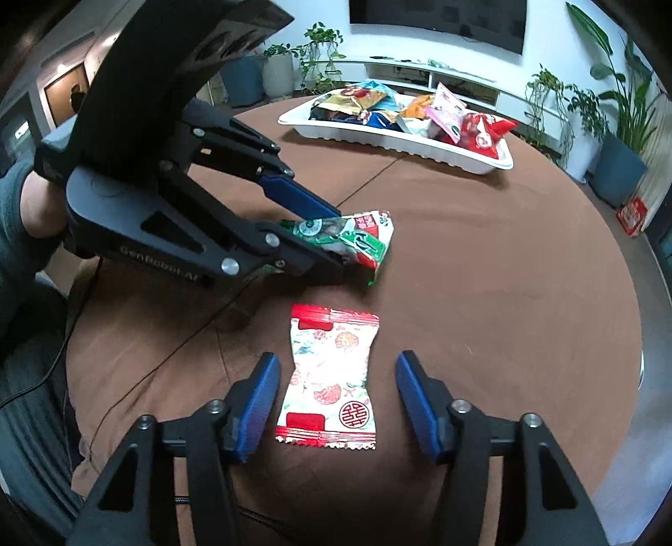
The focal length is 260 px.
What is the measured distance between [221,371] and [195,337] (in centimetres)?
2.9

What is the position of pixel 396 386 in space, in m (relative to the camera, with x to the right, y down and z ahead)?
(0.029, 0.046, 0.119)

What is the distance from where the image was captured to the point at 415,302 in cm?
14.5

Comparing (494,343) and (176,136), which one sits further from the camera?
(494,343)

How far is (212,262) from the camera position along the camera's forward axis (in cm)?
8.9

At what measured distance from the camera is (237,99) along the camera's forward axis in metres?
1.816

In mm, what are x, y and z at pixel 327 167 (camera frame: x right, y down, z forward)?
(-10, -123, 233)

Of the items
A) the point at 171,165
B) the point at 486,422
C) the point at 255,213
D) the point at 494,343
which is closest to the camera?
the point at 486,422

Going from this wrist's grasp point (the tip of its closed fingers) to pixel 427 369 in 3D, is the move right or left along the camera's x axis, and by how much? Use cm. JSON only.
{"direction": "right", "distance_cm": 4.5}

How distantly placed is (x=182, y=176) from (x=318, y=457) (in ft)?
0.456

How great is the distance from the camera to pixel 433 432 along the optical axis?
0.229 ft

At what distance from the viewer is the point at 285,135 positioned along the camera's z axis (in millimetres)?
293

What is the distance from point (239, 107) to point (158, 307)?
266.6cm

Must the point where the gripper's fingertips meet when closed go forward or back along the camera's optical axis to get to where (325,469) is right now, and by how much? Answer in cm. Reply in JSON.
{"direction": "back", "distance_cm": 3.3}

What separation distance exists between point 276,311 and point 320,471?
0.293 ft

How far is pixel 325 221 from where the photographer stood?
5.88 inches

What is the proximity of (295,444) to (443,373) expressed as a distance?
8.2 centimetres

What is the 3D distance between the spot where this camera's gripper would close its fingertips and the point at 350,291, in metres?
0.044

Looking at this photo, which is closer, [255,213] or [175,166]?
[175,166]

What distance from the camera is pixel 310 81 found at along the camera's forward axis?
1.538 meters

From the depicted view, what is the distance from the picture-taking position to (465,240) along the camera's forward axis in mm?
172

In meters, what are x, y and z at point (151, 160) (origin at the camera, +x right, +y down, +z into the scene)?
(-0.082, -0.058, 0.081)

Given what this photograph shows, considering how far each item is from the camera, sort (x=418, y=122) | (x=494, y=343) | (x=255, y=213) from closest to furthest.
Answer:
(x=494, y=343)
(x=255, y=213)
(x=418, y=122)

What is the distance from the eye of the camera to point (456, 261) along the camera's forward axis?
16.1 centimetres

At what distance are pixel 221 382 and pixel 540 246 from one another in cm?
25.5

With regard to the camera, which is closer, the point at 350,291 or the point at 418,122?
the point at 350,291

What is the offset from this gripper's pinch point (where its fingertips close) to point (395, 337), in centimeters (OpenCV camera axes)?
(3.0, -1.2, 0.5)
